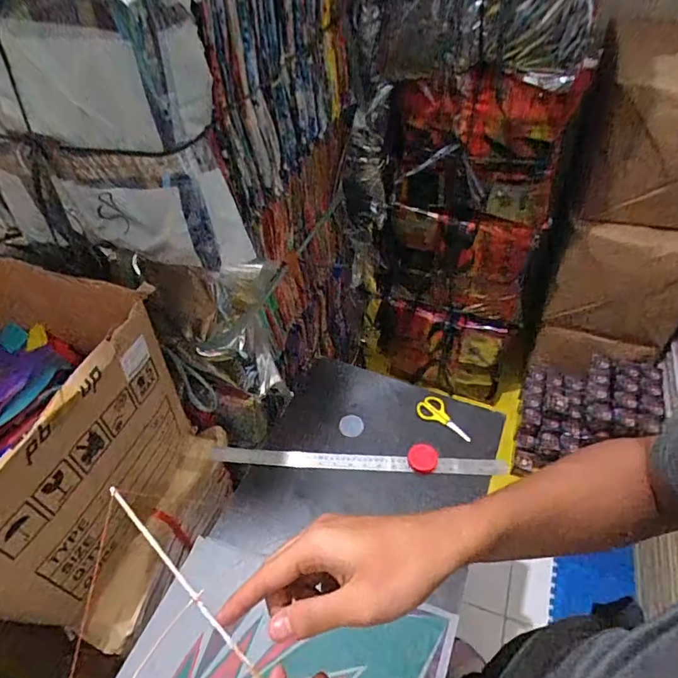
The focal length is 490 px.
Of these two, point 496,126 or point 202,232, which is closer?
point 202,232

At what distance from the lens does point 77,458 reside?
658mm

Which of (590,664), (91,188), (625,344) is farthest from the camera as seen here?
(625,344)

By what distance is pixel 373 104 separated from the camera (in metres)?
1.258

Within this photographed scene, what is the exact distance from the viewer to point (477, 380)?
1.711 m

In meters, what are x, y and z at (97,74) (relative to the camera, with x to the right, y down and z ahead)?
(-0.269, -0.296, 0.543)

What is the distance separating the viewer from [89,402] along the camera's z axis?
2.126 feet

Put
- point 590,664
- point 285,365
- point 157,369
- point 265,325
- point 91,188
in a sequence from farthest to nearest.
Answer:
1. point 285,365
2. point 265,325
3. point 157,369
4. point 91,188
5. point 590,664

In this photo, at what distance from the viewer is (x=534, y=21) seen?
0.906 m

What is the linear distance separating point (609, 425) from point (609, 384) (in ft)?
0.432

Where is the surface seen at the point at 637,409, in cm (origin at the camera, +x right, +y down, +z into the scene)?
(87.0, 20.6, 141.6)

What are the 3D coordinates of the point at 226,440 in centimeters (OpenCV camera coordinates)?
(-24.1, 21.8, 104.5)

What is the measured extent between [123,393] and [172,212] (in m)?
0.270

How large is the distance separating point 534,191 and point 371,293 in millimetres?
577

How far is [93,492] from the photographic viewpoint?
0.704 m

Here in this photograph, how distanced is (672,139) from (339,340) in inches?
37.11

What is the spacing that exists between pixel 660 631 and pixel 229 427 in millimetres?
838

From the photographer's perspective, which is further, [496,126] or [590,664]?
[496,126]

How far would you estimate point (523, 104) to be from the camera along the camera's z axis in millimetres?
1001

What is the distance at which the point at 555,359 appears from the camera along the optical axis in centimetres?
161.8

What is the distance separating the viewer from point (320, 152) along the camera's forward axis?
102.2cm

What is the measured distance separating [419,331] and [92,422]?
1161mm

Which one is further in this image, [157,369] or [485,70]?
[485,70]
